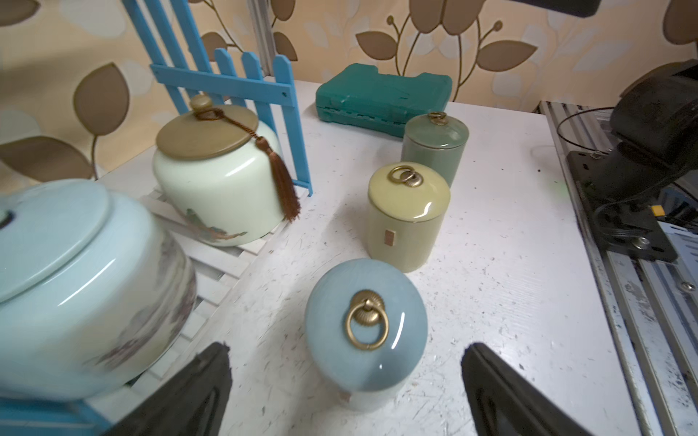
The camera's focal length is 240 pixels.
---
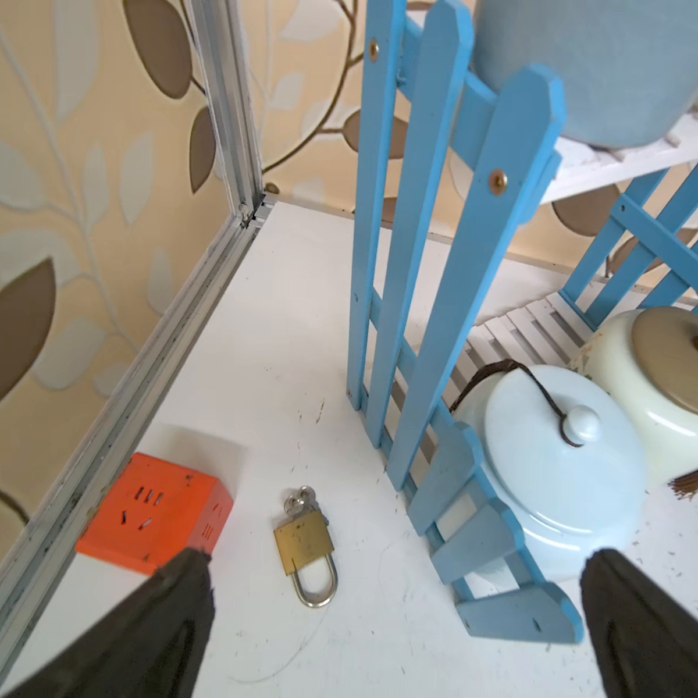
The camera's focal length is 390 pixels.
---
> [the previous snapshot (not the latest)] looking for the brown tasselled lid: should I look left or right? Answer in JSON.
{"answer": "left"}
